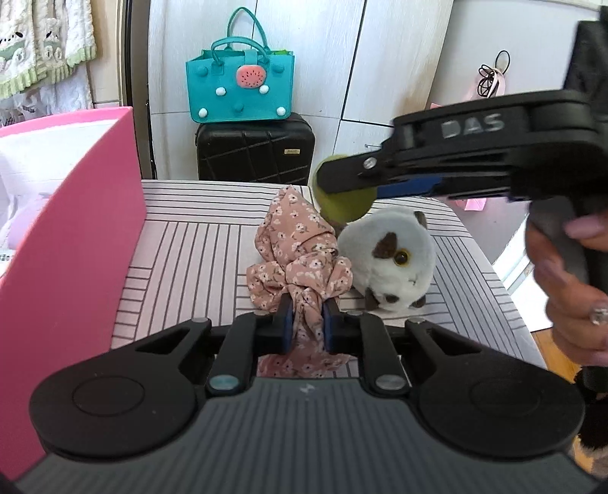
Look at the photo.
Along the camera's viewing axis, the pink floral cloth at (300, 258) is 14 centimeters out.
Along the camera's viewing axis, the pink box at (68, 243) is 11 centimeters out.
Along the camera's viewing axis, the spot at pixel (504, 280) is 71 centimeters out.
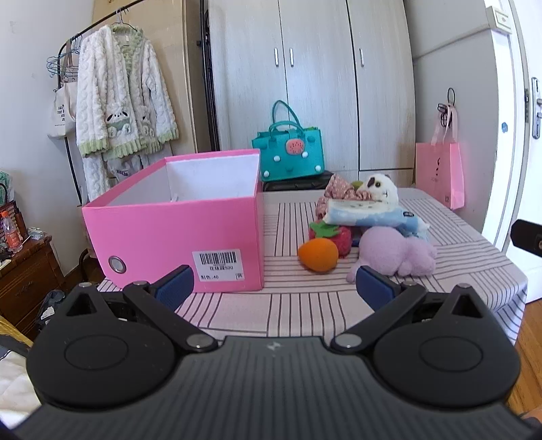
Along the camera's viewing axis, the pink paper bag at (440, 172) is 88 centimeters out.
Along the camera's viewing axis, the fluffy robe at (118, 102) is 86 centimeters out.
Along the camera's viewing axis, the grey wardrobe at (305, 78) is 110 centimeters out.
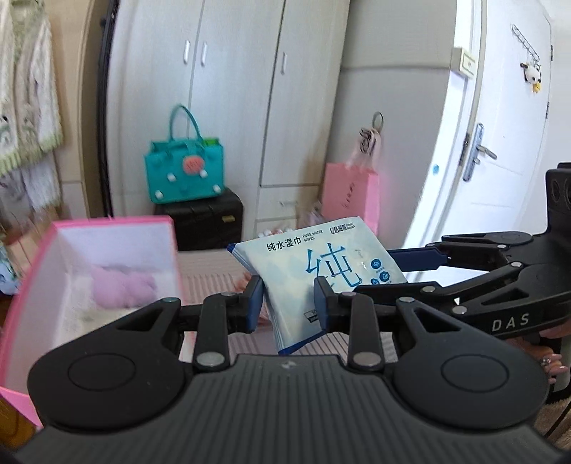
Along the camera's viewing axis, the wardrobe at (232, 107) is 105 centimeters out.
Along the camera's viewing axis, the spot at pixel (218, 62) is 93 centimeters out.
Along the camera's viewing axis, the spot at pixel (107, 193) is 98 centimeters out.
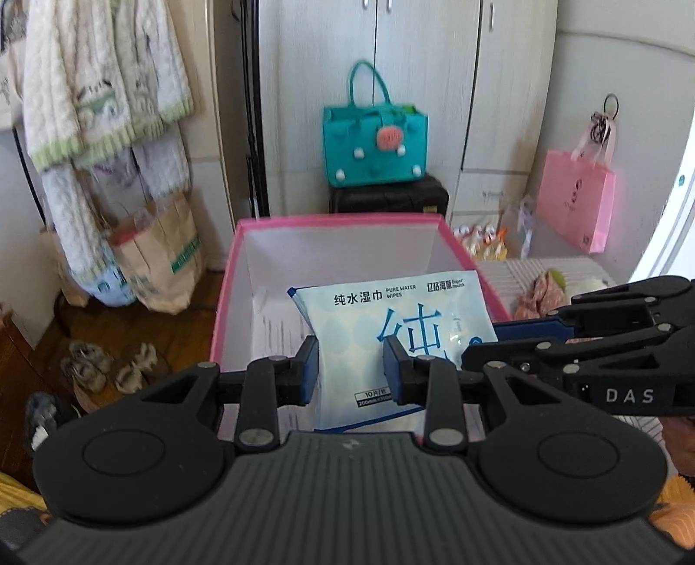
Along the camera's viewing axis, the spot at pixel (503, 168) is 114 centimeters out.
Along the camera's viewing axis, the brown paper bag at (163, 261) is 90 centimeters out.
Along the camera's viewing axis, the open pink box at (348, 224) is 31 centimeters out.
